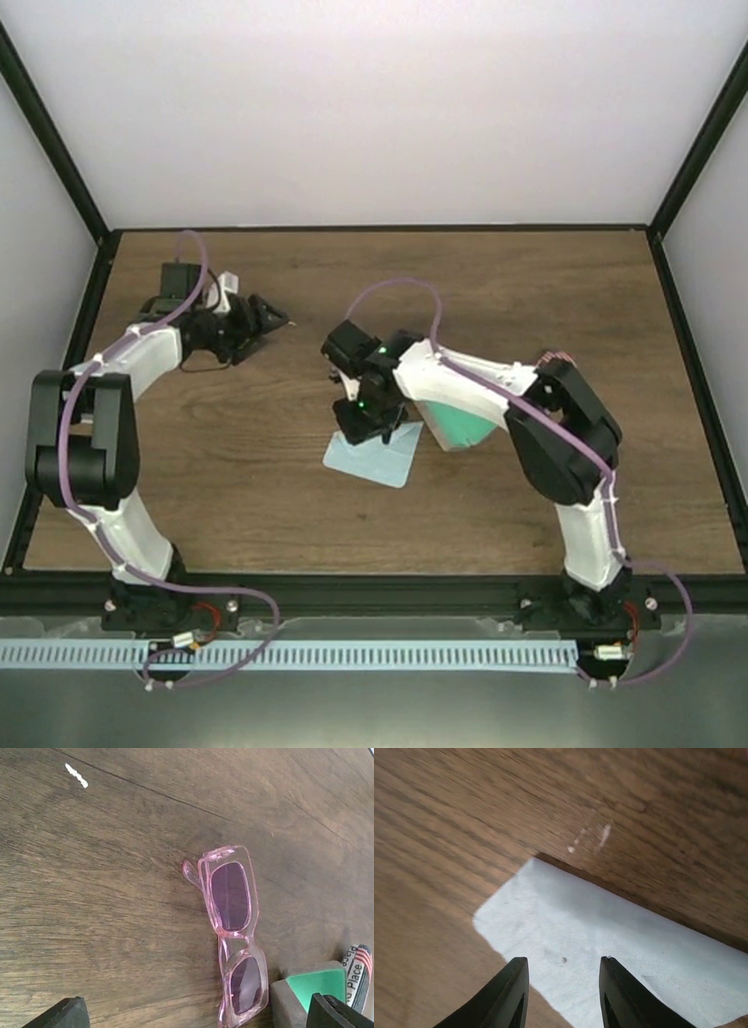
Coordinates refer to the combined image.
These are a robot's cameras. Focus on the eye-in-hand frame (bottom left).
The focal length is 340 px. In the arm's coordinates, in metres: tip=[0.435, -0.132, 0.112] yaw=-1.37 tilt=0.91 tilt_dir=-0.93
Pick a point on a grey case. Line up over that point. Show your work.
Grey case: at (295, 1027)
Going straight down, the gripper lands at: (38, 953)
Offset right in the image ≈ 0.186 m
Offset up in the image ≈ -0.095 m
Image right, in the arm's axes = (cos(yaw), sin(yaw)) = (cos(-1.37), sin(-1.37)) = (0.199, -0.980)
Image up, in the arm's axes = (-sin(yaw), cos(yaw)) = (0.980, 0.199)
Move = offset right × image right + offset up × image up = 0.186 × (0.199, -0.980) + (-0.095) × (0.980, 0.199) = (-0.056, -0.201) m
Goal = tip + move = (0.435, -0.132) + (-0.056, -0.201) = (0.379, -0.333) m
Length of the move = √((-0.056)² + (-0.201)²) = 0.209 m
Lined up before the move (within 0.02 m)? 0.209 ≥ 0.02, so no
